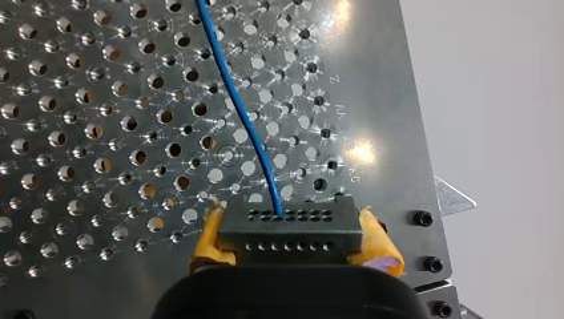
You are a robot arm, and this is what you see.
**From this vantage point, how far off is the grey connector at <290, 233>? A rough figure will do.**
Approximately 0.11 m.

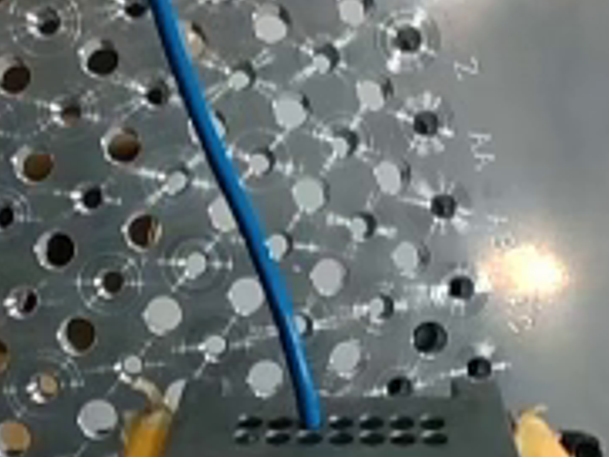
**From this vantage point, how far off is the grey connector at <341, 448>? A rough figure will do.**
Approximately 0.11 m.

